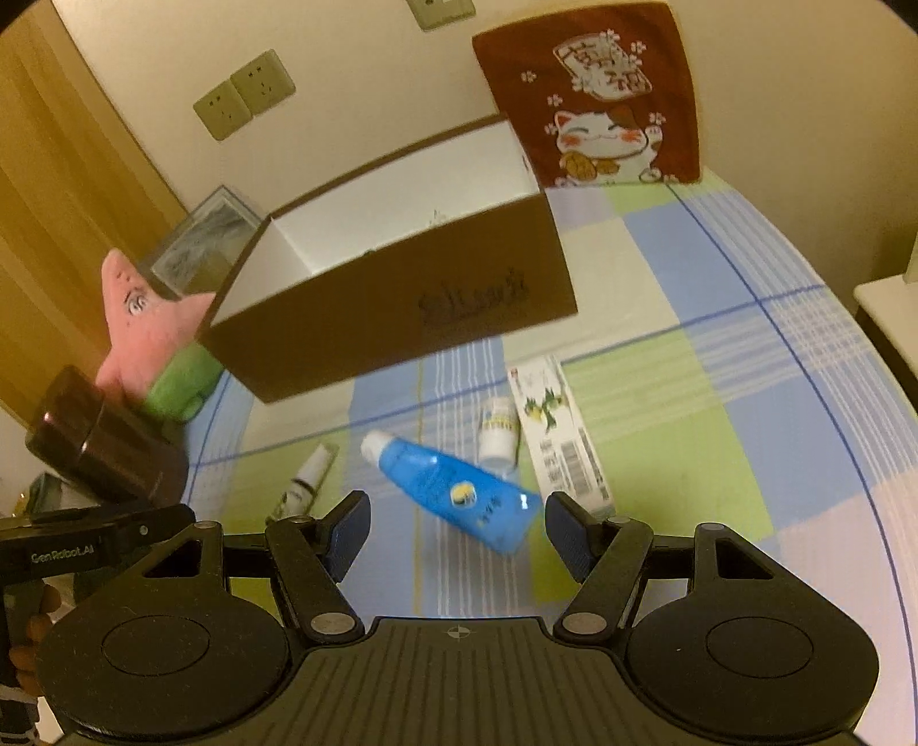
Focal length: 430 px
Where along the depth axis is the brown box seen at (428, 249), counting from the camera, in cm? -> 29.6 centimeters, roughly.
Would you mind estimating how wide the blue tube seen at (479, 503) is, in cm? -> Just about 4.1 centimeters.
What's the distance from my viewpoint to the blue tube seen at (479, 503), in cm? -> Looks like 27.4 centimeters.
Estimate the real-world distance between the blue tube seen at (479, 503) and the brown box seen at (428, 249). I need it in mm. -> roughly 180 millimeters
